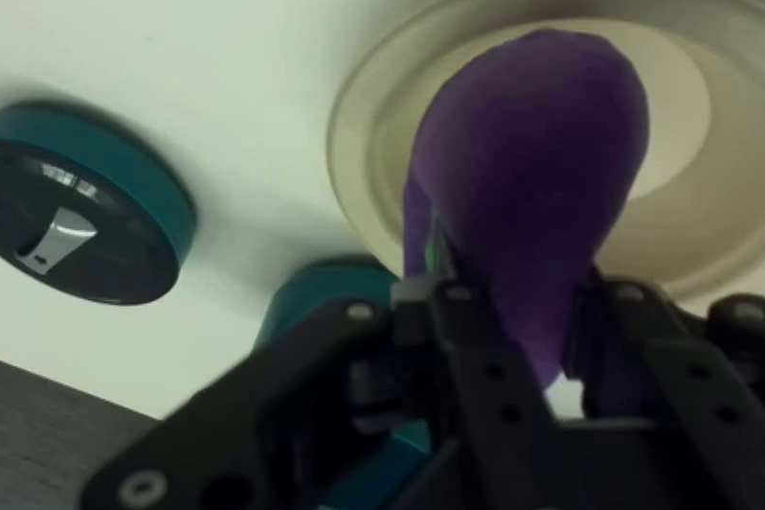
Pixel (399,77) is 4.2 centimeters above the tabletop.
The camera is 19.5 centimeters above the tabletop.
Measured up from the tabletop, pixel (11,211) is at 3.2 centimeters.
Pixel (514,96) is 7.9 centimeters above the tabletop.
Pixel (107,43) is 0.0 centimeters above the tabletop.
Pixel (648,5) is 3.9 centimeters above the tabletop.
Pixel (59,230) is 3.7 centimeters above the tabletop.
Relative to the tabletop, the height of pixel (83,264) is 3.4 centimeters.
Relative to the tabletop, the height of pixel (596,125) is 8.4 centimeters.
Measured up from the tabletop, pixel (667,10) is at 3.9 centimeters.
